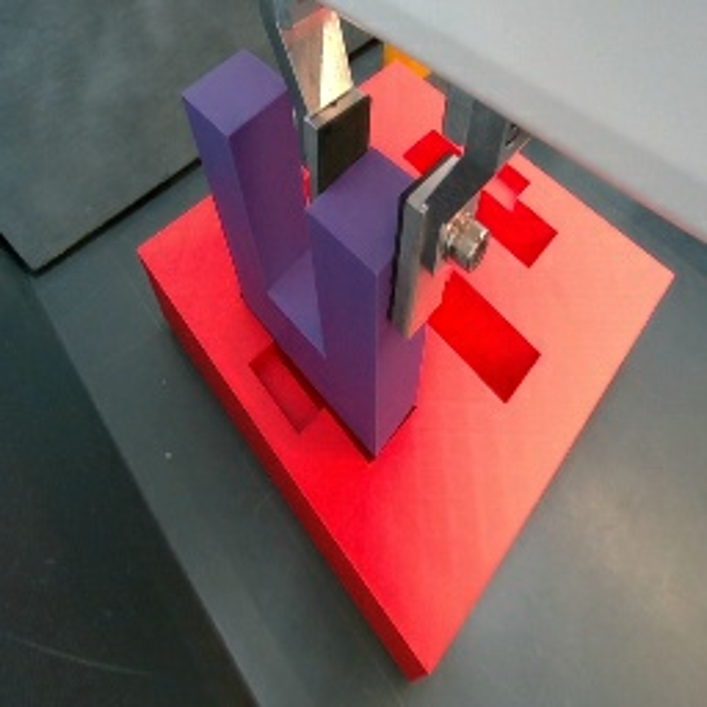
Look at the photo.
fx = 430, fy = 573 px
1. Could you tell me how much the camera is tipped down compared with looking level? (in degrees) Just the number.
56
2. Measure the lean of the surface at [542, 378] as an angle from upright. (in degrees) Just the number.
89
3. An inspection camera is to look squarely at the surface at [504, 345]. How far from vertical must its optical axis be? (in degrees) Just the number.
88
